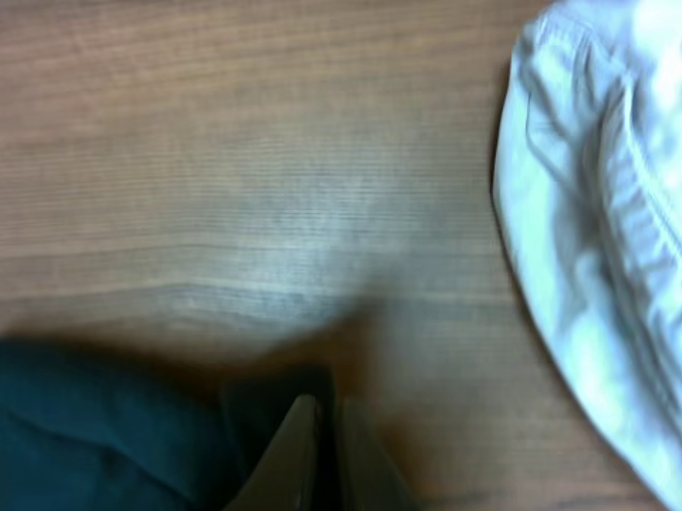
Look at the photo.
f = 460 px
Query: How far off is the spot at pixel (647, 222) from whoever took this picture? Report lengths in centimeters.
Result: about 15.0 cm
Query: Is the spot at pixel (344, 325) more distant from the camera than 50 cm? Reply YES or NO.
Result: NO
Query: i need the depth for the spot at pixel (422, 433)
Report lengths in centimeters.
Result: about 22.3 cm
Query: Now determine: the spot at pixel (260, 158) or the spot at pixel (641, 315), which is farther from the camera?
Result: the spot at pixel (260, 158)
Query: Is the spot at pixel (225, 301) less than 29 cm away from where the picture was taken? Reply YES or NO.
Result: YES
